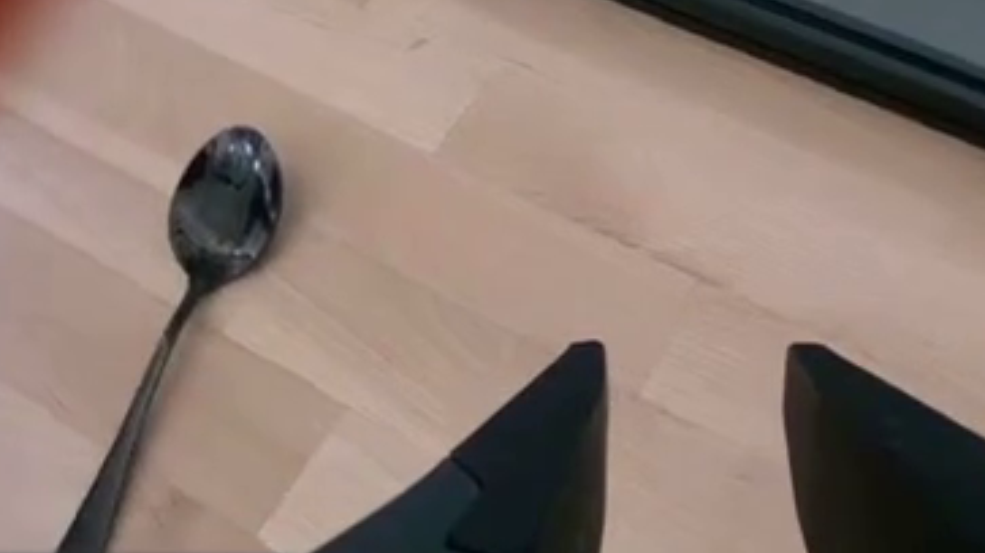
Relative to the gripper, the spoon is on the left.
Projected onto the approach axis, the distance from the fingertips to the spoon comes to 7 inches.
